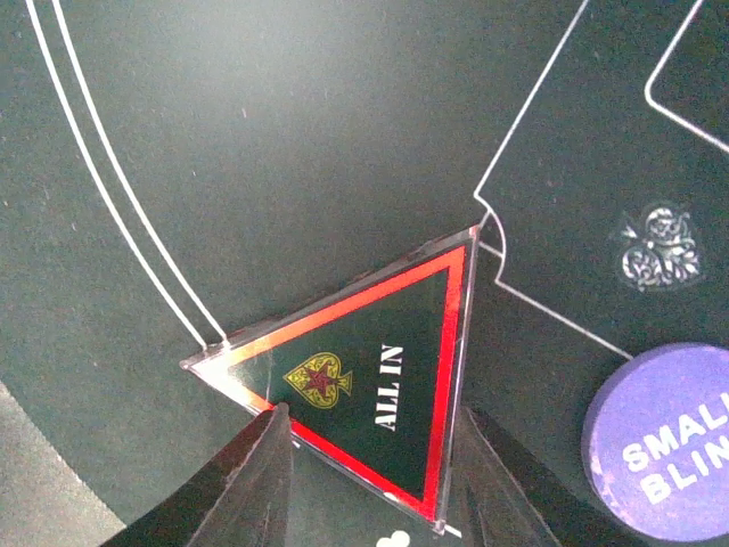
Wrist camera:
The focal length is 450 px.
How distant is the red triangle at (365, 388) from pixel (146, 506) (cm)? Best guess: 6.5 centimetres.
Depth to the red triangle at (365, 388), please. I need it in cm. That's 9.4 centimetres.
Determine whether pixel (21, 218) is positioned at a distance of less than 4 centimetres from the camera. No.
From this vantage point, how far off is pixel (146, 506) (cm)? Pixel (146, 506) sits about 10.9 centimetres away.
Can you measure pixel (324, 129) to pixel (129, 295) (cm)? Around 5.8 centimetres, point to point.
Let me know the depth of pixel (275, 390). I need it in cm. Looks like 9.6 centimetres.
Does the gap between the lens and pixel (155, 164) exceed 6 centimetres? Yes.
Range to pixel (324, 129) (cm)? Around 9.7 centimetres.
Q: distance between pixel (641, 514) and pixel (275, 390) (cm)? They're about 9.0 centimetres apart.
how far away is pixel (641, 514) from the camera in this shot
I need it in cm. Approximately 10.2 centimetres.
